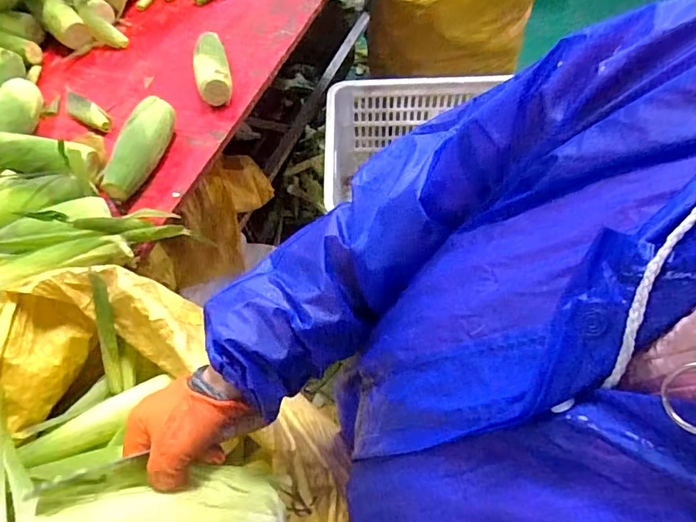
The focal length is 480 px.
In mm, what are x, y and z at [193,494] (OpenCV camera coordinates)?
(-125, 189, 384)

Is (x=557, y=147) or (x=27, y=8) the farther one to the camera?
(x=27, y=8)

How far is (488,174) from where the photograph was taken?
0.29 metres

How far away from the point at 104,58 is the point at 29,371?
74.7cm

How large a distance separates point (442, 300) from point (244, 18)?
42.17 inches

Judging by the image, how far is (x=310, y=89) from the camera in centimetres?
201.8

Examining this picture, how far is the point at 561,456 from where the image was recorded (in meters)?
0.19

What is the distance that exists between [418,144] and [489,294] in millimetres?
185

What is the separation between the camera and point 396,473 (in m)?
0.28

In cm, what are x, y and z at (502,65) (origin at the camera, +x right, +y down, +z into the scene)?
(51.3, -64.9, 158.1)

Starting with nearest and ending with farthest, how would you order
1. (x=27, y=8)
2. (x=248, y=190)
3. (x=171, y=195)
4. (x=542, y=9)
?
(x=171, y=195) → (x=27, y=8) → (x=248, y=190) → (x=542, y=9)

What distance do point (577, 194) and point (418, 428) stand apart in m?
0.15

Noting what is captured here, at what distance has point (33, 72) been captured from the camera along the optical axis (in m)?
1.02

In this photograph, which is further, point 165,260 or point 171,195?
point 165,260

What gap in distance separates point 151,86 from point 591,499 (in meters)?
1.03

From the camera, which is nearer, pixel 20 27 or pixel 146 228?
pixel 146 228

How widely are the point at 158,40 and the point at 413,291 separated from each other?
103.0cm

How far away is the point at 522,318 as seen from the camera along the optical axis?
228mm

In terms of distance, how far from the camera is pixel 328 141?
43.23 inches

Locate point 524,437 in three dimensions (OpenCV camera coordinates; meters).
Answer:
(0.076, 0.076, 0.205)

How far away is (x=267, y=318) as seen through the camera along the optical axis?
384mm

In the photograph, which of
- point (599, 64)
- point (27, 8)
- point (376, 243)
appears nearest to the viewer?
point (599, 64)

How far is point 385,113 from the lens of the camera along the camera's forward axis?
4.040 feet
